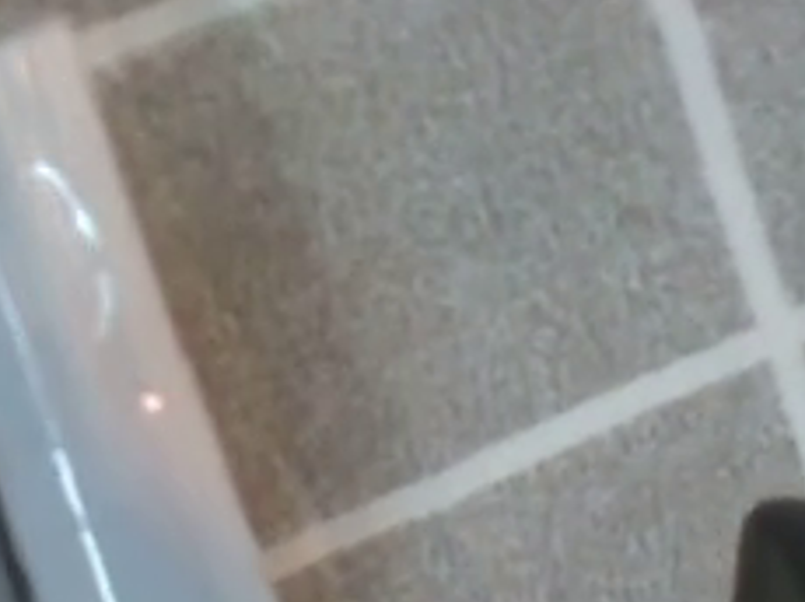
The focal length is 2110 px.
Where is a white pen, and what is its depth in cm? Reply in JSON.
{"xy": [120, 551], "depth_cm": 14.0}
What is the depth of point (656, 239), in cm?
14.9
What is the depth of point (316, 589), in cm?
15.0
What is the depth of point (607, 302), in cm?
14.9
